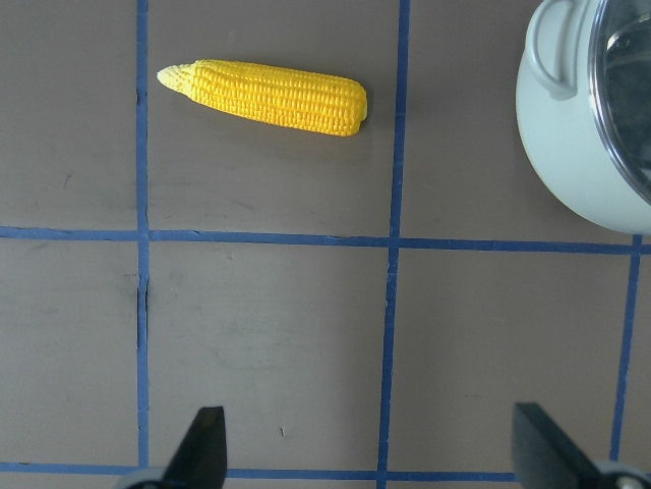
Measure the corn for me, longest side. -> 0.183m
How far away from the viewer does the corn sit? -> 0.394m
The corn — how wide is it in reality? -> 0.046m
